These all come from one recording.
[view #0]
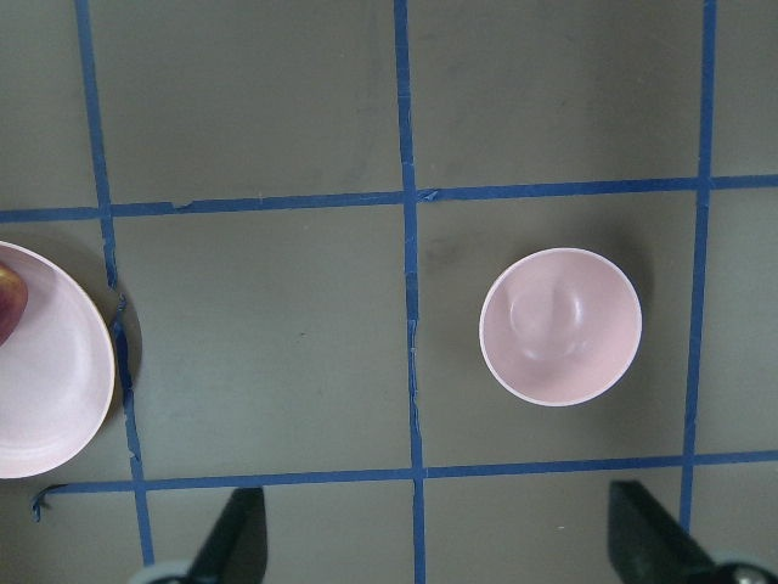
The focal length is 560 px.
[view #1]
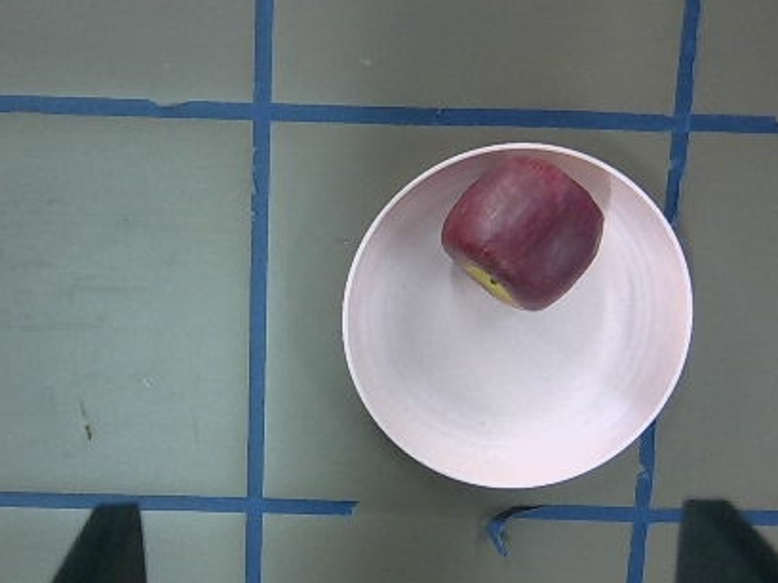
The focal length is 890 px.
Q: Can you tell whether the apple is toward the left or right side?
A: Right.
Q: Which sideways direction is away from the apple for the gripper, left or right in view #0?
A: Right.
